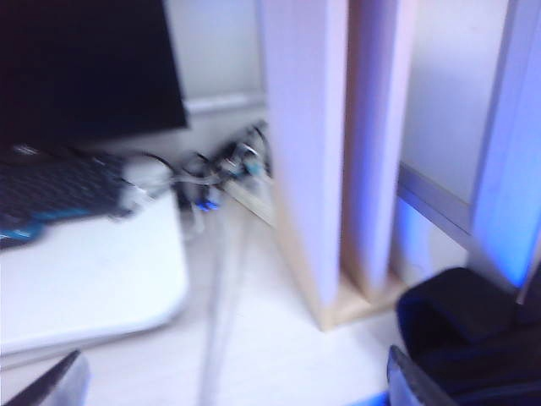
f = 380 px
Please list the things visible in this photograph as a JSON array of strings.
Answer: ["dark screen", "black keyboard", "white raised surface", "cables", "pale upright panels", "dark fabric-like item", "light-coloured desk surface", "gripper fingers"]
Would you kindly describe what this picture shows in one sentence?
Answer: The blurry picture shows a light-coloured work surface with a dark screen and a keyboard on the left, tangled cables towards the back, pale upright panels near the centre, and a dark, soft-looking item at the lower right.
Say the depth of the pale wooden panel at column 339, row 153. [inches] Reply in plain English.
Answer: The pale wooden panel at column 339, row 153 sits about 13.9 in away.
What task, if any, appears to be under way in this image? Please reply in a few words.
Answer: No clear task is evident.
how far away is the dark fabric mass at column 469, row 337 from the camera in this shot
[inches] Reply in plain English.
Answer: Looks like 12.0 in.
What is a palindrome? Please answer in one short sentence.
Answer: A palindrome is a word or phrase that reads the same forwards and backwards.
